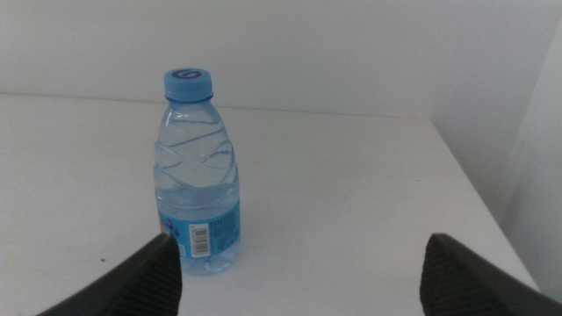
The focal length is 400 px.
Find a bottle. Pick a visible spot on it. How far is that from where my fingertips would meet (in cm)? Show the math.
Where the fingertips would meet: pixel (303, 263), depth ≈ 11.9 cm
Bottle: pixel (196, 169), depth ≈ 28.8 cm
Forward = object depth − fingertip depth = 28.8 − 11.9 = 16.9 cm
Right of the fingertips ≈ -6.8 cm
Down from the fingertips ≈ -2.3 cm
Distance = √(forward² + right² + down²) = √(16.9² + (-6.8)² + (-2.3)²) = 18.4 cm
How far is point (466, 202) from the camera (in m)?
0.458
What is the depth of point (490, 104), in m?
0.629
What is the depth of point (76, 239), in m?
0.368
